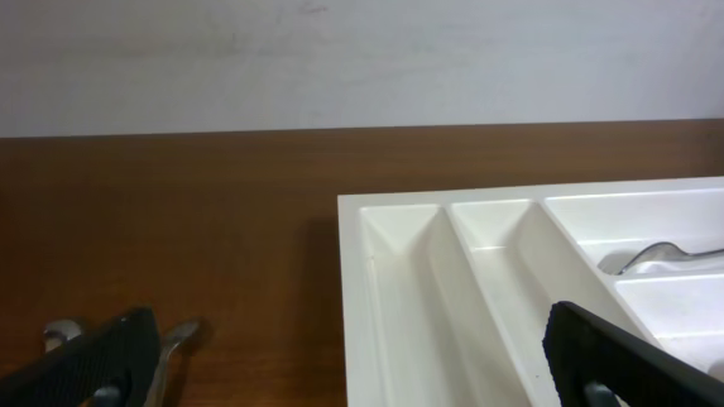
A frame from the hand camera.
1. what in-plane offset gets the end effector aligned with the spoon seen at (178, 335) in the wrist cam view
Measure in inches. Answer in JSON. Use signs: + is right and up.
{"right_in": -5.0, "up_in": -6.1}
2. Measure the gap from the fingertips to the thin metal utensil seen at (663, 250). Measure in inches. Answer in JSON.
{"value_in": 15.1}
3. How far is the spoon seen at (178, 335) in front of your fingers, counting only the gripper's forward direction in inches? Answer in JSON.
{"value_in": 5.6}
